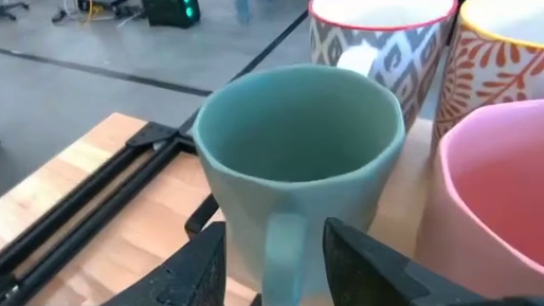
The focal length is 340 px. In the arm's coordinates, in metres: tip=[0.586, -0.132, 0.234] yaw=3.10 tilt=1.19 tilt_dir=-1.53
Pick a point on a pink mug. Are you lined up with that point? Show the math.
Pink mug: at (530, 175)
Spot straight below the gripper: (275, 243)
Error right in the image ≈ 0.110 m
Error up in the image ≈ 0.042 m
Image right, in the arm's axes = (cos(yaw), sin(yaw)) = (cos(3.10), sin(3.10)) = (-0.999, 0.042)
Image up, in the arm's axes = (-sin(yaw), cos(yaw)) = (-0.042, -0.999)
Move = error right × image right + error up × image up = 0.110 × (-0.999, 0.042) + 0.042 × (-0.042, -0.999) = (-0.112, -0.037) m
Goal = tip + move = (0.586, -0.132) + (-0.112, -0.037) = (0.474, -0.169) m
Distance to move = √((-0.112)² + (-0.037)²) = 0.118 m
Lined up (within 0.02 m)? 0.118 ≥ 0.02, so no
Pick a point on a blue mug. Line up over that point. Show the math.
Blue mug: at (300, 126)
Spot straight below the gripper: (275, 243)
Error right in the image ≈ 0.016 m
Error up in the image ≈ 0.076 m
Image right, in the arm's axes = (cos(yaw), sin(yaw)) = (cos(3.10), sin(3.10)) = (-0.999, 0.042)
Image up, in the arm's axes = (-sin(yaw), cos(yaw)) = (-0.042, -0.999)
Move = error right × image right + error up × image up = 0.016 × (-0.999, 0.042) + 0.076 × (-0.042, -0.999) = (-0.019, -0.075) m
Goal = tip + move = (0.586, -0.132) + (-0.019, -0.075) = (0.567, -0.207) m
Distance to move = √((-0.019)² + (-0.075)²) = 0.077 m
Lined up before moving (within 0.02 m)? 0.077 ≥ 0.02, so no
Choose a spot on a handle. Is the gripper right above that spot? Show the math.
Handle: at (286, 232)
Spot straight below the gripper: (275, 243)
Error right in the image ≈ 0.004 m
Error up in the image ≈ 0.004 m
Image right, in the arm's axes = (cos(yaw), sin(yaw)) = (cos(3.10), sin(3.10)) = (-0.999, 0.042)
Image up, in the arm's axes = (-sin(yaw), cos(yaw)) = (-0.042, -0.999)
Move = error right × image right + error up × image up = 0.004 × (-0.999, 0.042) + 0.004 × (-0.042, -0.999) = (-0.004, -0.004) m
Goal = tip + move = (0.586, -0.132) + (-0.004, -0.004) = (0.582, -0.136) m
Distance to move = √((-0.004)² + (-0.004)²) = 0.006 m
Lined up (within 0.02 m)? 0.006 < 0.02, so yes
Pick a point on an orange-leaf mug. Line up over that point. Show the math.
Orange-leaf mug: at (513, 60)
Spot straight below the gripper: (275, 243)
Error right in the image ≈ 0.116 m
Error up in the image ≈ 0.083 m
Image right, in the arm's axes = (cos(yaw), sin(yaw)) = (cos(3.10), sin(3.10)) = (-0.999, 0.042)
Image up, in the arm's axes = (-sin(yaw), cos(yaw)) = (-0.042, -0.999)
Move = error right × image right + error up × image up = 0.116 × (-0.999, 0.042) + 0.083 × (-0.042, -0.999) = (-0.119, -0.078) m
Goal = tip + move = (0.586, -0.132) + (-0.119, -0.078) = (0.467, -0.210) m
Distance to move = √((-0.119)² + (-0.078)²) = 0.142 m
Lined up before moving (within 0.02 m)? 0.142 ≥ 0.02, so no
